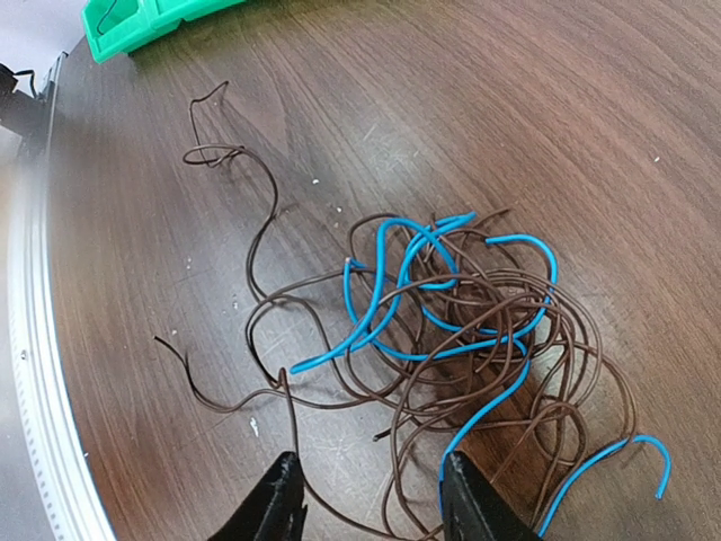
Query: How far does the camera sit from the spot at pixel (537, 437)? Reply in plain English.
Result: Looking through the camera, the spot at pixel (537, 437) is about 4.9 inches away.
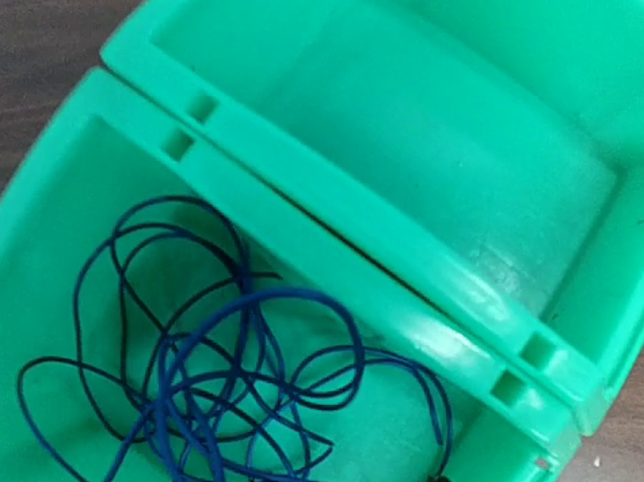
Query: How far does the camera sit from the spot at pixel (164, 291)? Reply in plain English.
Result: Looking through the camera, the spot at pixel (164, 291) is about 6.7 inches away.
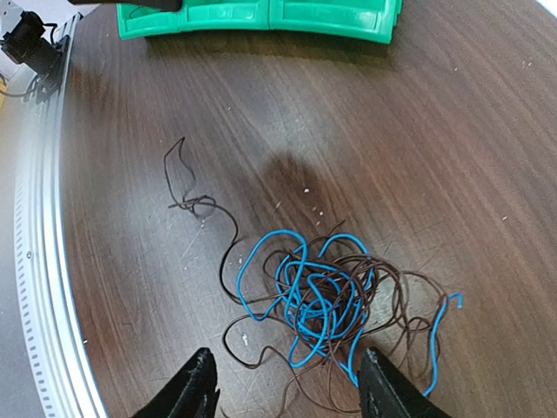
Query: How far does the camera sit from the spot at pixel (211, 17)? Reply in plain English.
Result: Looking through the camera, the spot at pixel (211, 17) is about 10.8 inches away.
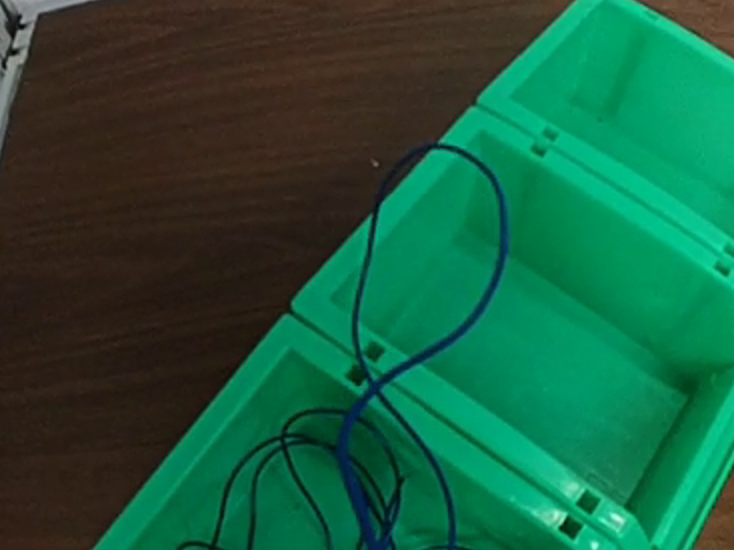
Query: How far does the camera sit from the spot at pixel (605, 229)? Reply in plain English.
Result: Looking through the camera, the spot at pixel (605, 229) is about 10.6 inches away.
